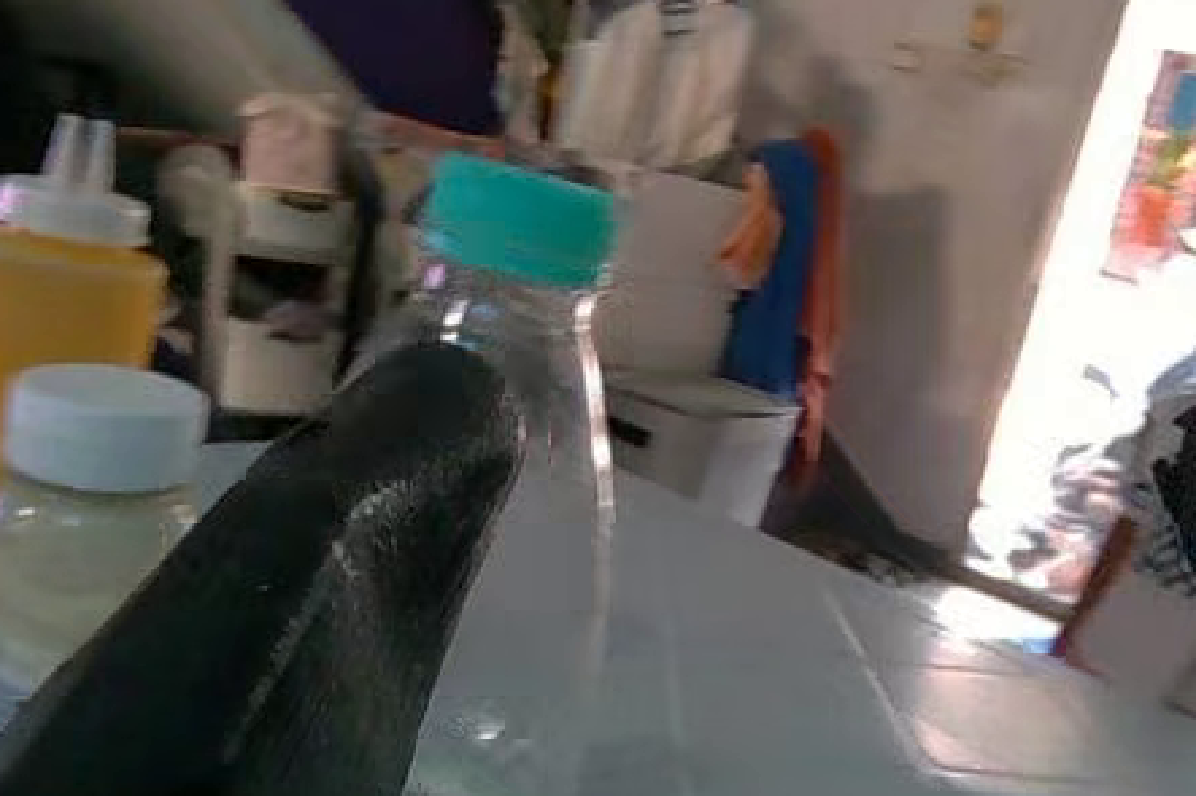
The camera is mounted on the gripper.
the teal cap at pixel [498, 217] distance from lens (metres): 0.160
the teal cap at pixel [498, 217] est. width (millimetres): 15
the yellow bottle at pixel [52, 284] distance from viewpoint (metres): 0.316
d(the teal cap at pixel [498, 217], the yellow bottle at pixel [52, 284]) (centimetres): 22.8
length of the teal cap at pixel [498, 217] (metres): 0.028
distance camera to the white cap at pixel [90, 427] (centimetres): 23.6
